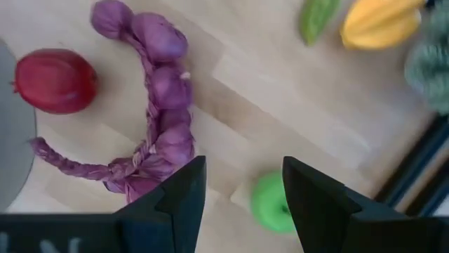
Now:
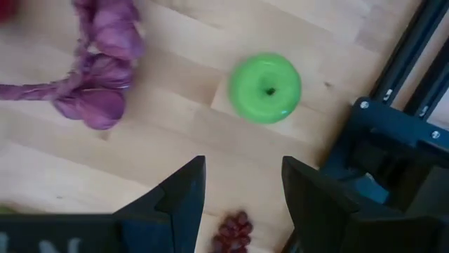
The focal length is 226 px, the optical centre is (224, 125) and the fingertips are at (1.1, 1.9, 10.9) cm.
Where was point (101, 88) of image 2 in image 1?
[146, 176]
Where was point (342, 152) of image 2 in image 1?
out of view
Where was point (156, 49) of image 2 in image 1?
[200, 149]
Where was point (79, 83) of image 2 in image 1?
[132, 172]
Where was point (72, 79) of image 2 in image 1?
[128, 168]
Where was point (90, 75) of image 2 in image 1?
[141, 166]
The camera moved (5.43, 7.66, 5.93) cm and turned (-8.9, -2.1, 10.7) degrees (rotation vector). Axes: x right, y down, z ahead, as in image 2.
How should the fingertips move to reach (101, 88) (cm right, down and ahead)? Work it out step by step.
Match in image 1: (146, 176)
Lens distortion: small
Without the rotation = (146, 176) rotated by (8.9, 2.1, -10.7) degrees = (164, 152)
Disparity in y = 152 - 88 = 64 px
Pixels from centre = 152 - 125 = 27 px
Depth = (focal length * move down - pixels from centre * move ahead) / disparity = (226 * 7.66 - 27 * 5.93) / 64 = (1731.16 - 160.11) / 64 = 1571.05 / 64 = 24.5 cm
Right of the camera ~ -13.6 cm
Down from the camera ~ -4.1 cm
Offset = (right, down, depth) - fingertips = (-13.6, -4.1, 24.5) - (1.1, 1.9, 10.9) = (-14.7, -6.0, 13.6) cm
Would closing now pinch that exact spot? no
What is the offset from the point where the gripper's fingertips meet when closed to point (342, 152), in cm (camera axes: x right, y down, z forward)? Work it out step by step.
Match in image 1: out of view, so can't triangulate
Depth by eye ~ 28.6 cm
Right of the camera ~ 15.1 cm
Down from the camera ~ 3.5 cm
Offset = (right, down, depth) - fingertips = (15.1, 3.5, 28.6) - (1.1, 1.9, 10.9) = (14.0, 1.6, 17.7) cm
Would closing now pinch that exact spot? no
